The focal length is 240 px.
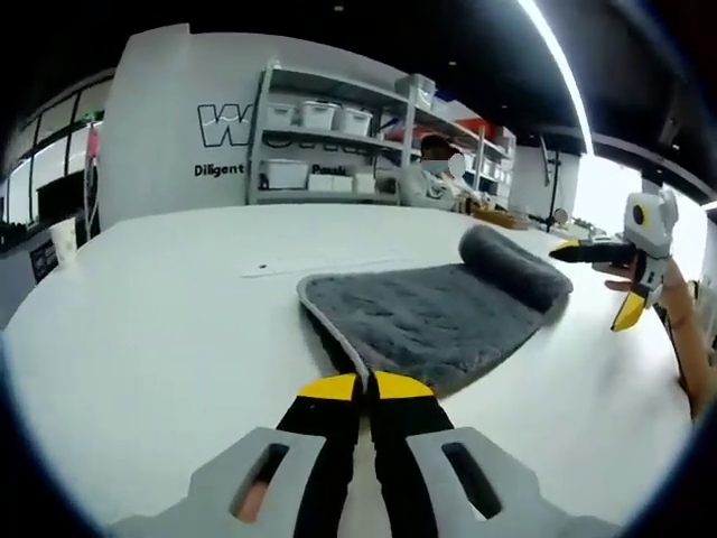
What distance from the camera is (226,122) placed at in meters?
1.728

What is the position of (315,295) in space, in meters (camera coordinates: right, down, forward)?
(-0.045, 0.024, 0.220)

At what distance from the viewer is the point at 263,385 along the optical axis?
0.420 feet

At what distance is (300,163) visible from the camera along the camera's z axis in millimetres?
1979

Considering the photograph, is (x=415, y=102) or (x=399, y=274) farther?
(x=415, y=102)

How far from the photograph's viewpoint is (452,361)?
151 millimetres

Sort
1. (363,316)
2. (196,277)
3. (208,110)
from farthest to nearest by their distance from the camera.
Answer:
(208,110) > (196,277) > (363,316)

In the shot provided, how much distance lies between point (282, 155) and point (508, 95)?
140.40 inches

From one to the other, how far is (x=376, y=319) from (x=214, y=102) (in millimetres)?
2613

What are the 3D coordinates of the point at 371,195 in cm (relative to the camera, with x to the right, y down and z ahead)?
(8.3, -76.8, 238.8)

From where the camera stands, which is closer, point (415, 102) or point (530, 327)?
point (530, 327)

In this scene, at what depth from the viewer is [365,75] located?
7.466 ft

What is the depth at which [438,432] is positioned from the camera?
60 millimetres

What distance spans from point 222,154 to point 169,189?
64.5 cm

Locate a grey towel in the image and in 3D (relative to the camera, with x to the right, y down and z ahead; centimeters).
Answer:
[431,319], at (5.9, 4.3, 19.5)

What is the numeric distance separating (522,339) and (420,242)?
1.131 feet

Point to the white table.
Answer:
(146, 336)

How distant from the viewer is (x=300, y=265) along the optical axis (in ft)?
1.034

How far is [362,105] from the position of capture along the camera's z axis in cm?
241.1
